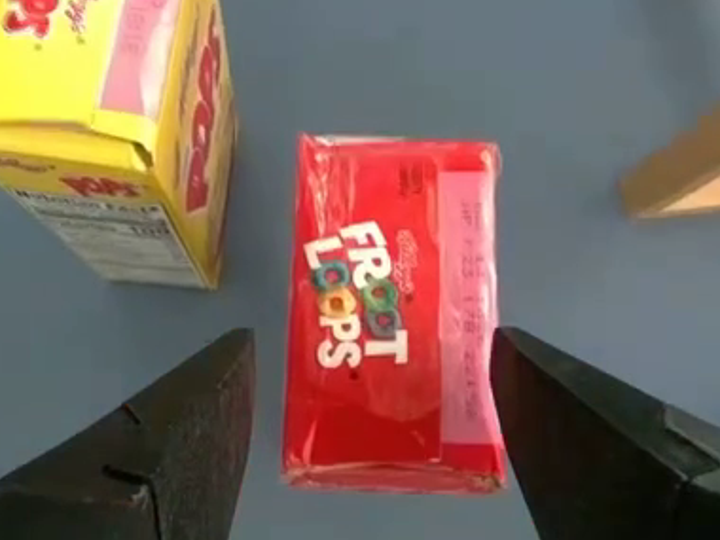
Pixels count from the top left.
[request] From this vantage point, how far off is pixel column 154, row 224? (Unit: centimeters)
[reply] 15.0 cm.
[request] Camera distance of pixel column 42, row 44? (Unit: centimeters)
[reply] 11.7 cm.
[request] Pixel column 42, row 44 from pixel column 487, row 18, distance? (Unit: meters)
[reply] 0.214 m.
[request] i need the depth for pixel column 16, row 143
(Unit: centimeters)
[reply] 11.5 cm.
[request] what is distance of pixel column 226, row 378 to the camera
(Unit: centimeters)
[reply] 8.4 cm.
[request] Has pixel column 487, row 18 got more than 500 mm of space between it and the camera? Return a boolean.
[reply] False
